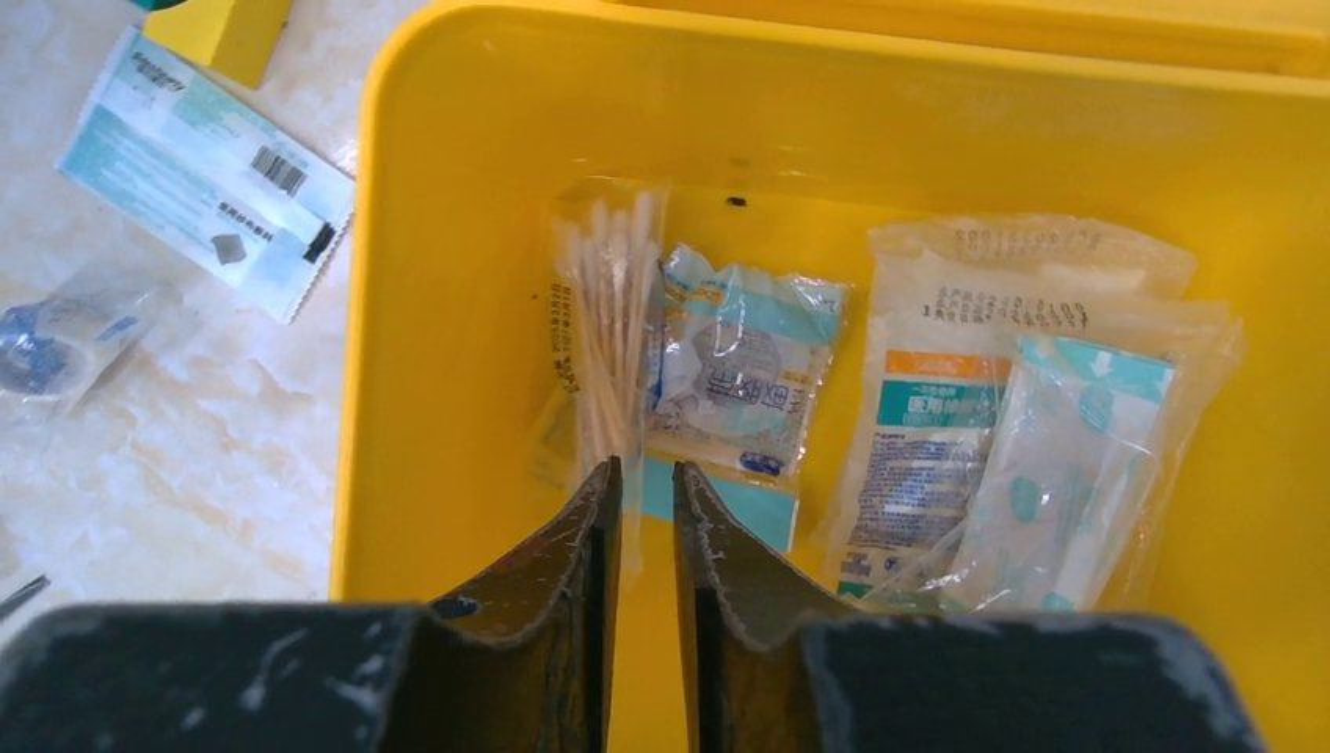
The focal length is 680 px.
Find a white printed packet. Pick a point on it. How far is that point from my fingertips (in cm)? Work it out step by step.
Where the fingertips would meet: at (647, 475), depth ≈ 14.9 cm
White printed packet: at (237, 196), depth ≈ 24.5 cm
Ahead = object depth − fingertip depth = 24.5 − 14.9 = 9.6 cm
Right of the fingertips ≈ -15.2 cm
Down from the fingertips ≈ -8.8 cm
Total distance = √(ahead² + right² + down²) = √(9.6² + (-15.2)² + (-8.8)²) = 20.0 cm
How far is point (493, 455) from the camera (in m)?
0.20
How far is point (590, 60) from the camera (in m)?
0.14
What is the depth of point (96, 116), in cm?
24.5
